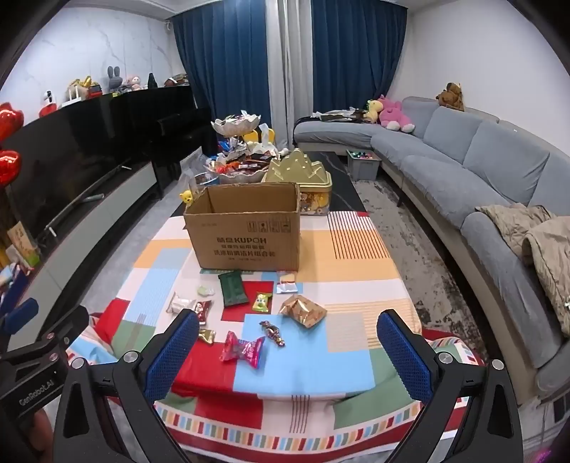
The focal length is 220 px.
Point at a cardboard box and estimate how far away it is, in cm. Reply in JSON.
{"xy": [240, 227], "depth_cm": 42.0}
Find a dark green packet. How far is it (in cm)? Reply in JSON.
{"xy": [232, 285], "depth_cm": 45.7}
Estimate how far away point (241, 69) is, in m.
2.052
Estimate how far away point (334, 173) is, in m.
0.955
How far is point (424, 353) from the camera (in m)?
0.066
